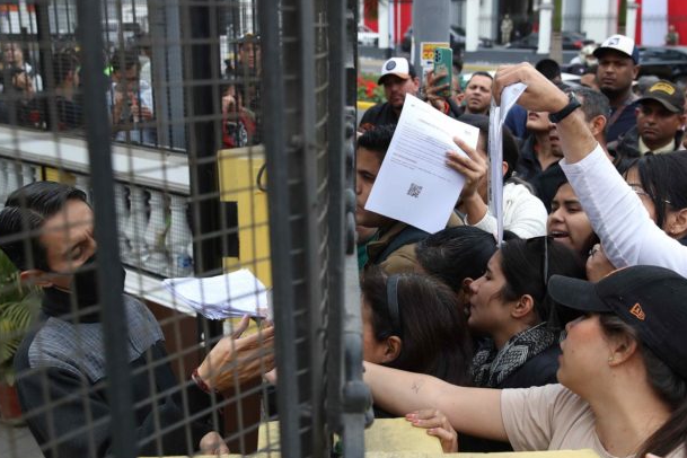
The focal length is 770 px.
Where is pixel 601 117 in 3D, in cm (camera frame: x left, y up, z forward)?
(-135, 58, 398)

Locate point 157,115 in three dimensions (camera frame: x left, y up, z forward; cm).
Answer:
(35, 22, 146)

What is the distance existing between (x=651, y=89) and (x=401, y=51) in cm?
2521

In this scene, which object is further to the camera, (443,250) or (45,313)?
(443,250)

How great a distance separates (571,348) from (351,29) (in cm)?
93

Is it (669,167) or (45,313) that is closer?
(45,313)

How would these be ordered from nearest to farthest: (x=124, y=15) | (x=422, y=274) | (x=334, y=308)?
(x=334, y=308) → (x=124, y=15) → (x=422, y=274)

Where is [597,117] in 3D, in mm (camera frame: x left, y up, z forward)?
(-1324, 580, 3975)

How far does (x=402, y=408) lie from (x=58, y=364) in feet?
2.93

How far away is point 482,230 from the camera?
2.99m

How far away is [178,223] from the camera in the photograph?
3.17 m

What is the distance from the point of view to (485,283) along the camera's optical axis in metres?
2.54

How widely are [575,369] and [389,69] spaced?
4.43 m

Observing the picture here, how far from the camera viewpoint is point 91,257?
5.57 ft

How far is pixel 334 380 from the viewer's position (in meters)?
1.16

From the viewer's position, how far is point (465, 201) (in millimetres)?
3225

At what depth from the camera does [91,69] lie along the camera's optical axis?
2.88 ft

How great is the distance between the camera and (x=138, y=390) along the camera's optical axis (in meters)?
1.98

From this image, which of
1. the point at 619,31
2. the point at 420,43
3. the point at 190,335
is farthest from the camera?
the point at 619,31

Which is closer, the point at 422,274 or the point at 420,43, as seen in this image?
the point at 422,274

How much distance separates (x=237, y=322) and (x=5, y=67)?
1210 millimetres

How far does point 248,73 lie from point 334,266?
1.62ft

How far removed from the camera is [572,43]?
94.4 feet
